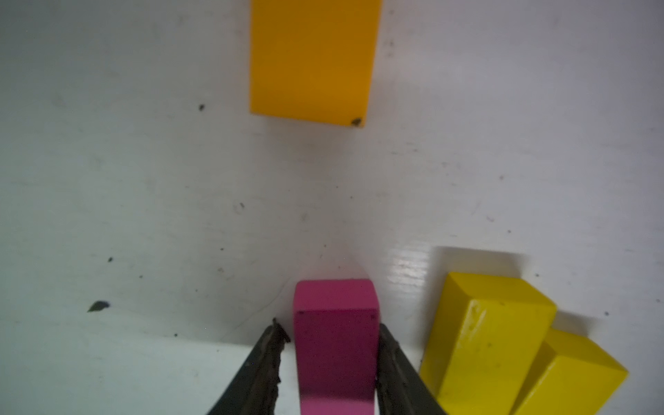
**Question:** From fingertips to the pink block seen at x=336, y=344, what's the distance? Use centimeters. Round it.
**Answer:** 2

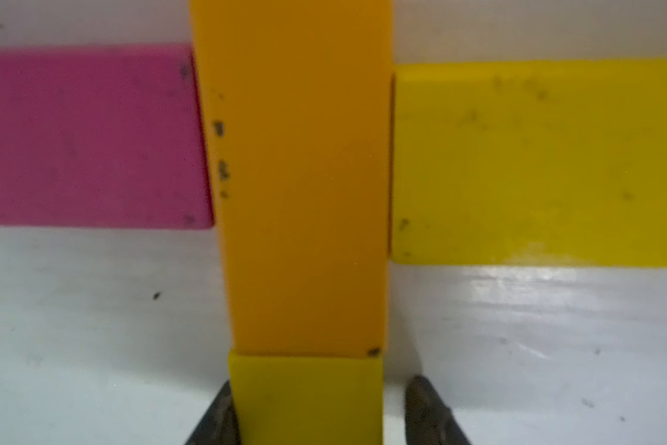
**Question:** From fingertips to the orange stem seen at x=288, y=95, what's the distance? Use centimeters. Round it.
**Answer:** 7

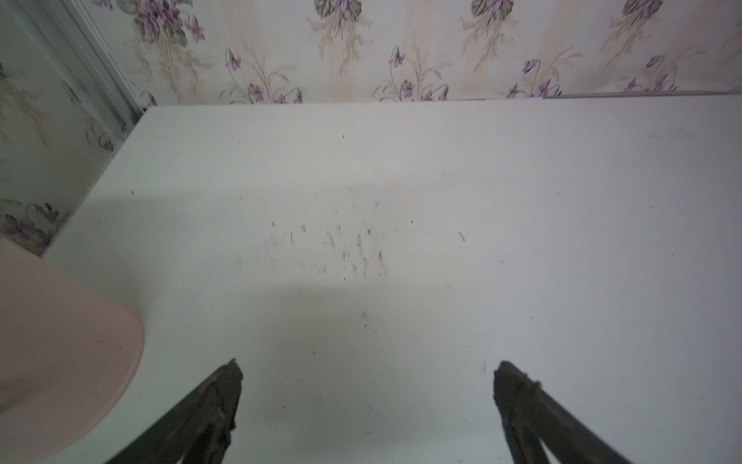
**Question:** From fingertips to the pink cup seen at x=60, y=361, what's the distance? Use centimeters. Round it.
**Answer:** 16

